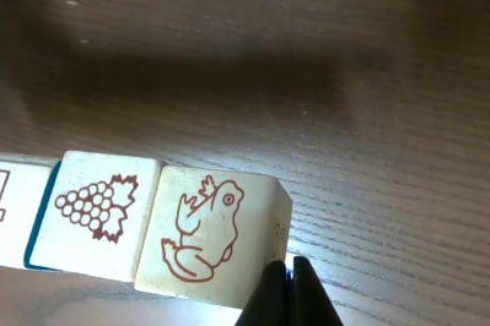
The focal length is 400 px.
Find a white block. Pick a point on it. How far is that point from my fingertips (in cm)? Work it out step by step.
Where the fingertips would meet: pixel (278, 292), depth ≈ 9.5 cm
White block: pixel (221, 213), depth ≈ 9.3 cm
Ahead = object depth − fingertip depth = 9.3 − 9.5 = -0.2 cm
Right of the fingertips ≈ -1.3 cm
Down from the fingertips ≈ -1.9 cm
Total distance = √(ahead² + right² + down²) = √((-0.2)² + (-1.3)² + (-1.9)²) = 2.3 cm
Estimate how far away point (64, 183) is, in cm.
10.2
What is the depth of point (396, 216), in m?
0.169
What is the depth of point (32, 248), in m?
0.098
